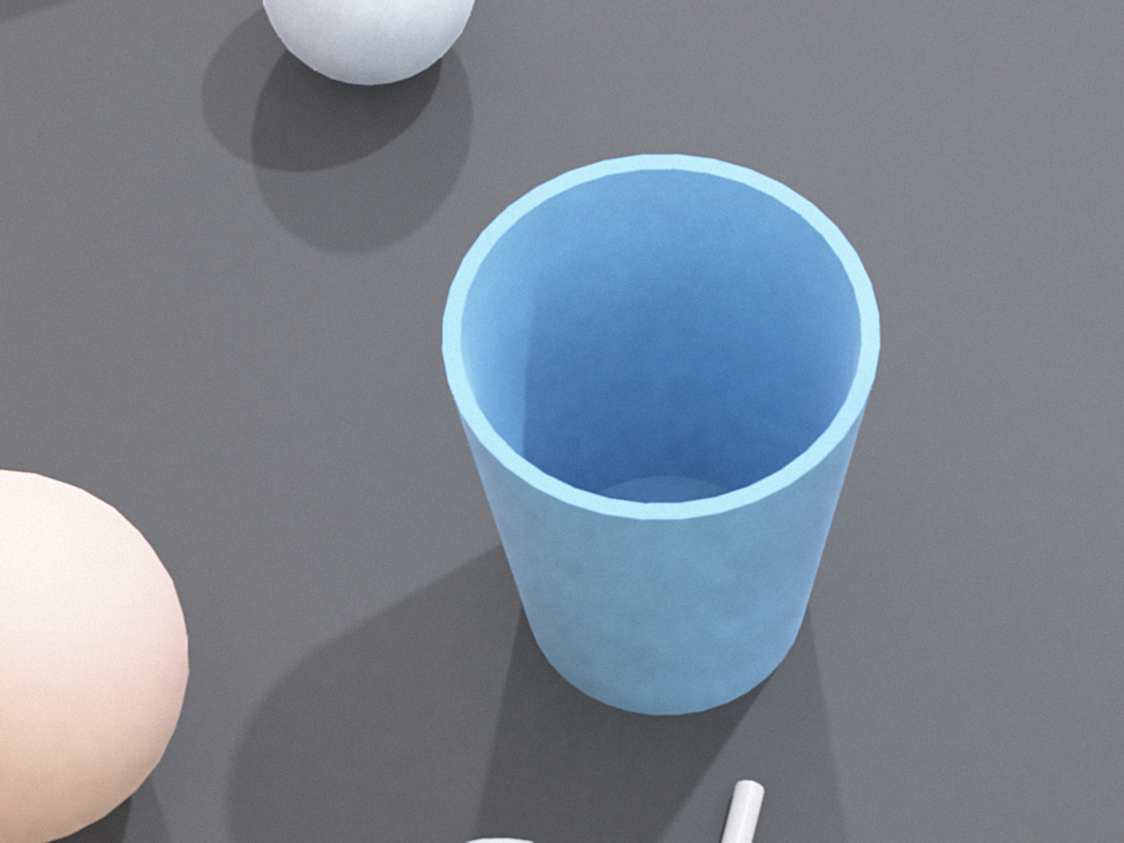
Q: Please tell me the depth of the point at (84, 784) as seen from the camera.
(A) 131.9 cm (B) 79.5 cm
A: (B)
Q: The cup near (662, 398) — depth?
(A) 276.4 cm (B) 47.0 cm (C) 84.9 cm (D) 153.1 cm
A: (C)
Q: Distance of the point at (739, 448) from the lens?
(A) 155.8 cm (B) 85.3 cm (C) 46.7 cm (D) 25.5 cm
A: (B)
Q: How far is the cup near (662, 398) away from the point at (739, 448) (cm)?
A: 1.8 cm
